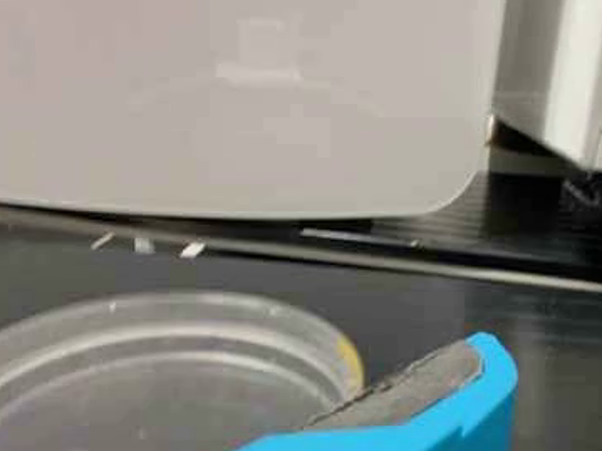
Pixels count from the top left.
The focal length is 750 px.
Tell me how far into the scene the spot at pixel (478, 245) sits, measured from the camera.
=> 13.2 inches
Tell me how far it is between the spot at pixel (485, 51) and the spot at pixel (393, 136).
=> 2.1 inches
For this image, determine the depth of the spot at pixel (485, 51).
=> 12.3 inches
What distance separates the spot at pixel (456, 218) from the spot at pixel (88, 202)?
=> 6.9 inches
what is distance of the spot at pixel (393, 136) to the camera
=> 13.0 inches
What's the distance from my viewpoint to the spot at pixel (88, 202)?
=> 14.6 inches
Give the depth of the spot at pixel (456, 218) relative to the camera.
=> 14.0 inches
